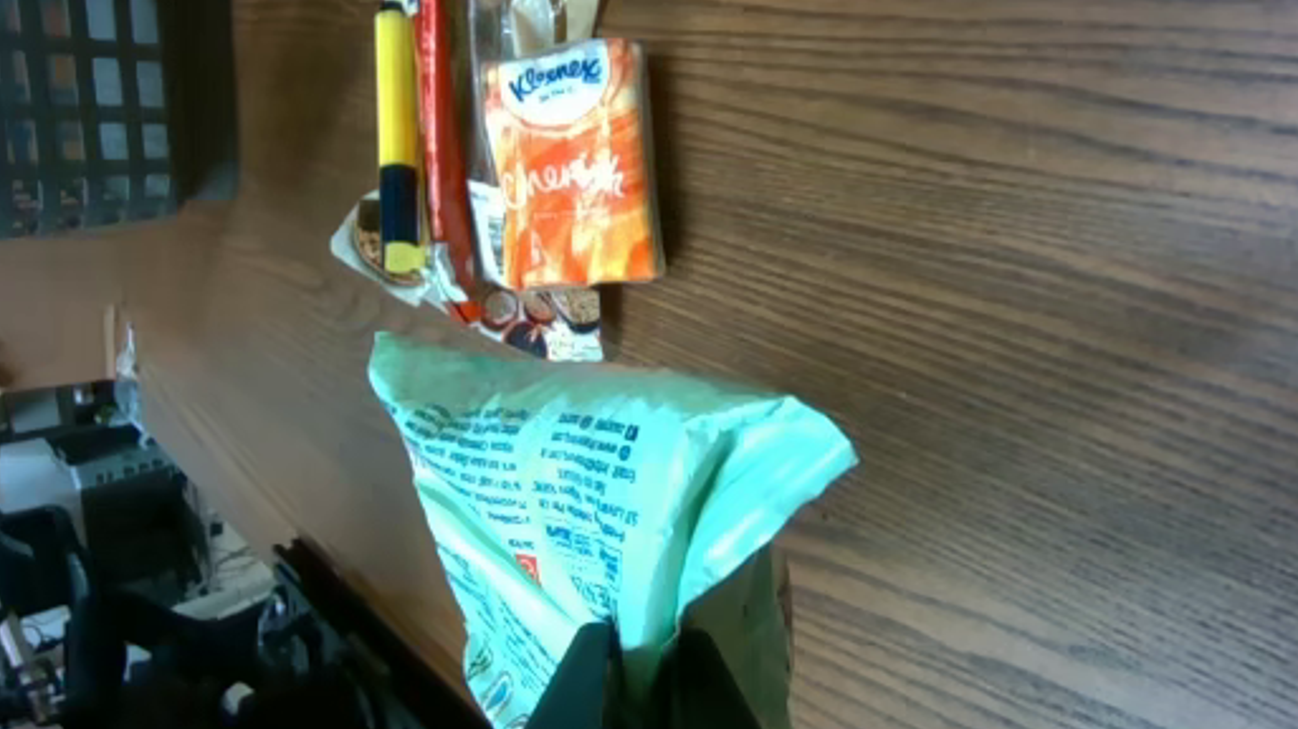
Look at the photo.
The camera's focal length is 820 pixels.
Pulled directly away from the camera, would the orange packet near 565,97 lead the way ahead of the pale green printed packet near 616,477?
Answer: Yes.
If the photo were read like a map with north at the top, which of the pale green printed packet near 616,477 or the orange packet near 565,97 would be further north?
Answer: The orange packet.
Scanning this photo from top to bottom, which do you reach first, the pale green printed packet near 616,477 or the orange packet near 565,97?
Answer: The orange packet.
